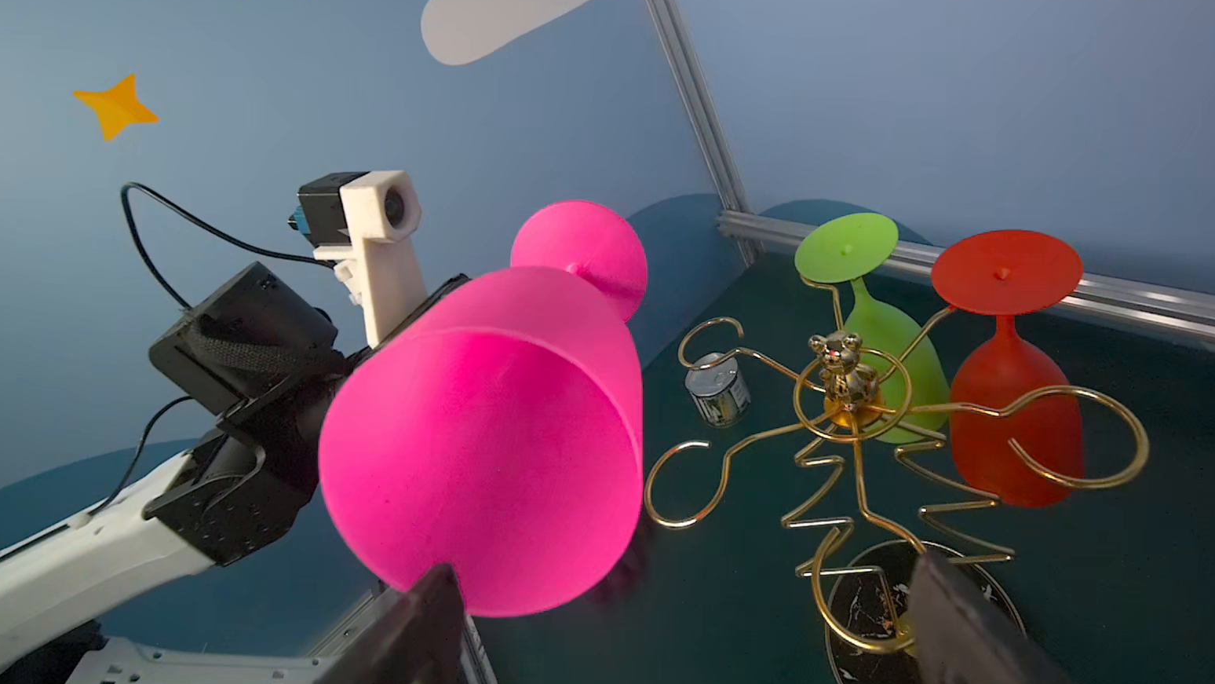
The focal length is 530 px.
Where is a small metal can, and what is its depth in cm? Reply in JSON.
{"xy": [719, 392], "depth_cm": 69.8}
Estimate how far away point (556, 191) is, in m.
0.813
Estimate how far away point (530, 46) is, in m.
0.749
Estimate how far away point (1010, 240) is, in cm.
33.0
